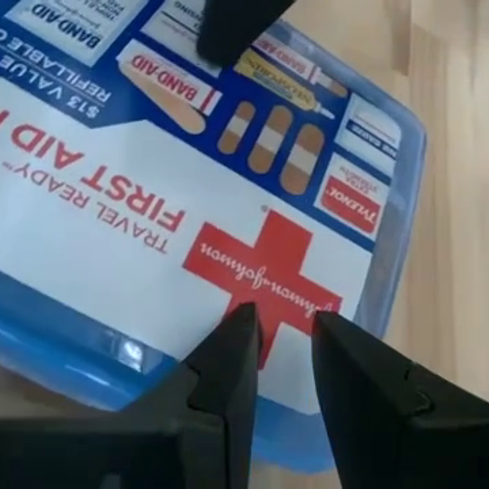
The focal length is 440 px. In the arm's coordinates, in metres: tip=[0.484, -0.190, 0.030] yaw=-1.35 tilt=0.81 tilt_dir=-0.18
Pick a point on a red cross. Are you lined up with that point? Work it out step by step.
Red cross: pixel (266, 276)
Going straight down, the gripper lands at: (278, 329)
Error right in the image ~ -0.003 m
Error up in the image ~ 0.014 m
Image right, in the arm's axes = (cos(yaw), sin(yaw)) = (cos(-1.35), sin(-1.35)) = (0.219, -0.976)
Image up, in the arm's axes = (-sin(yaw), cos(yaw)) = (0.976, 0.219)
Move = error right * image right + error up * image up = -0.003 * (0.219, -0.976) + 0.014 * (0.976, 0.219) = (0.013, 0.006) m
New position = tip + move = (0.484, -0.190) + (0.013, 0.006) = (0.497, -0.184) m
Distance to move = sqrt(0.013**2 + 0.006**2) = 0.014 m
Lined up (within 0.02 m)? 0.014 < 0.02, so yes
